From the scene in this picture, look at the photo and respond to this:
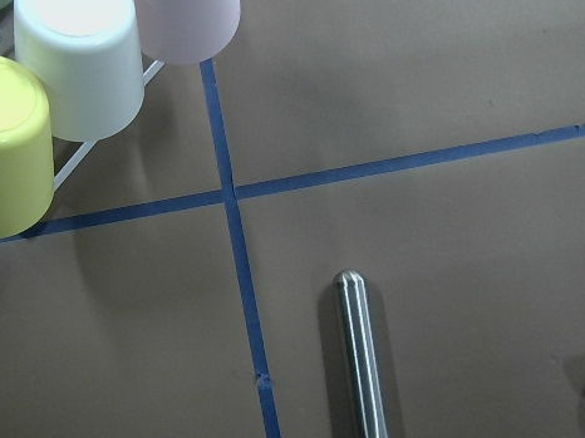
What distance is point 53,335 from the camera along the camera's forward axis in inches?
15.85

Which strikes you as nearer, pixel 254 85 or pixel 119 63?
pixel 119 63

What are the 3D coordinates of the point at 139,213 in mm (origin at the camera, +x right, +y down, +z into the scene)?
(-111, -4, 418)

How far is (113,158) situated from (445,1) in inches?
10.96

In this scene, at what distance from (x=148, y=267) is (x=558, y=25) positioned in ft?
1.179

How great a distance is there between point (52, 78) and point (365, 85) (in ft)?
0.777

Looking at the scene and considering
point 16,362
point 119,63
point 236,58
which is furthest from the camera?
point 236,58

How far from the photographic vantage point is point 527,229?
44.0cm

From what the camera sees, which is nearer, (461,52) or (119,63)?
(119,63)

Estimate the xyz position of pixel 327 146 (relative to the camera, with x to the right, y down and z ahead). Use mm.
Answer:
(25, -54, 436)

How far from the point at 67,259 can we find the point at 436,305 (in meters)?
0.267

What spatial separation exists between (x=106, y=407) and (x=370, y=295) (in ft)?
0.665

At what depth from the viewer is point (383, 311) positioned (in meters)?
0.423

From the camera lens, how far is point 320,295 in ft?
1.382

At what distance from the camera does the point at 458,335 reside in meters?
0.426

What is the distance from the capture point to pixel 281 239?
42.4 centimetres

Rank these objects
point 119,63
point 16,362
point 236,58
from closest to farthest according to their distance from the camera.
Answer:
point 119,63
point 16,362
point 236,58

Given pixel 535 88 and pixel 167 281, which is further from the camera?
pixel 535 88

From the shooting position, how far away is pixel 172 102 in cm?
43.0

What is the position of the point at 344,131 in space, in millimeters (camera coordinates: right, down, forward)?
(38, -65, 438)

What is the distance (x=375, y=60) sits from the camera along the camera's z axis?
44.7cm

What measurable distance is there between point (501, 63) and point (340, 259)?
19.3 centimetres

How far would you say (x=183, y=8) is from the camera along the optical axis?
308mm
